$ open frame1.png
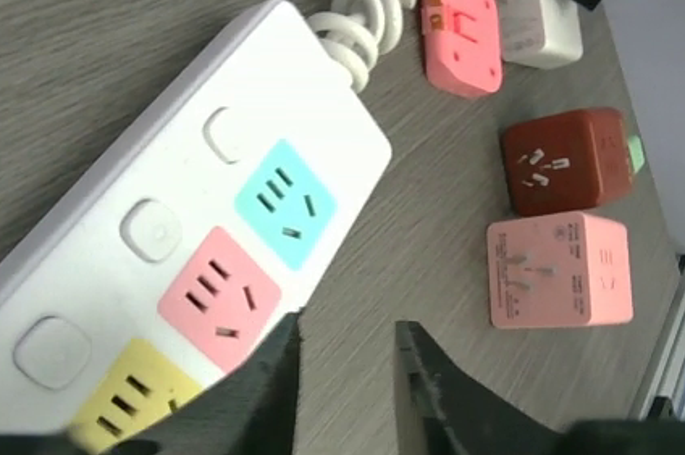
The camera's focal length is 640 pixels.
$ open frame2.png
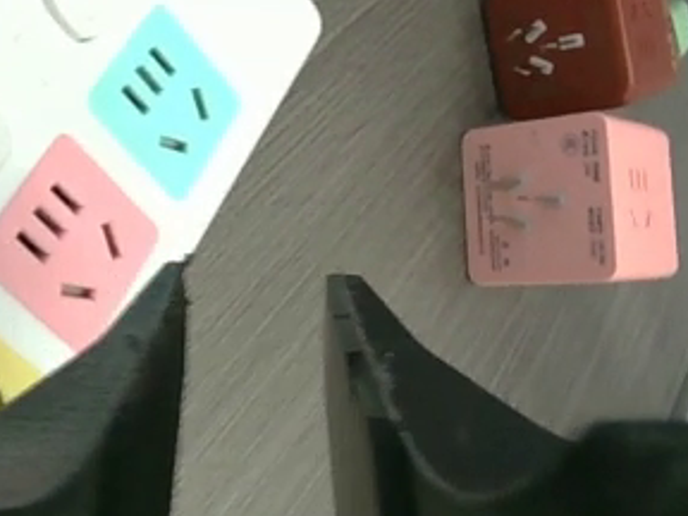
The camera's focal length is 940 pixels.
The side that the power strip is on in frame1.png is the left.
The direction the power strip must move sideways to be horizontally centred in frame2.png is right.
